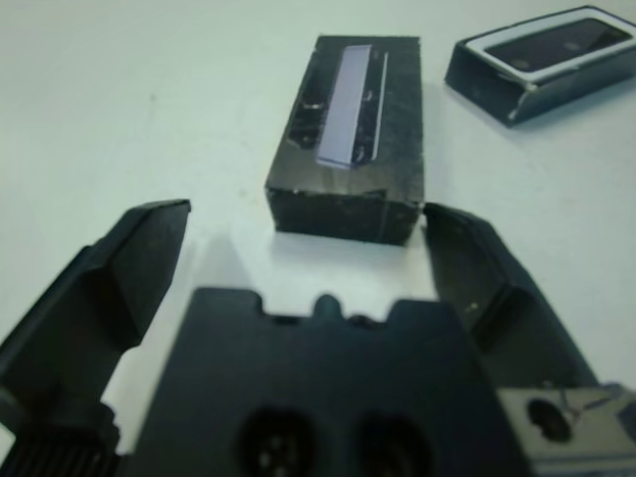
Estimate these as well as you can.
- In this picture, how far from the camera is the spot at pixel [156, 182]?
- 15.8 cm
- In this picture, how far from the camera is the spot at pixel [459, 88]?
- 18.2 cm
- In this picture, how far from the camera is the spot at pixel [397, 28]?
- 22.6 cm
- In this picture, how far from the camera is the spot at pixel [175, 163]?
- 16.5 cm
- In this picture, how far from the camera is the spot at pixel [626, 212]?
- 13.1 cm
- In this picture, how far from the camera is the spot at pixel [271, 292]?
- 12.5 cm
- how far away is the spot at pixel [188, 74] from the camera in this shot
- 20.6 cm
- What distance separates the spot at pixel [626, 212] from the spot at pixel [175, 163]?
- 21.6 cm
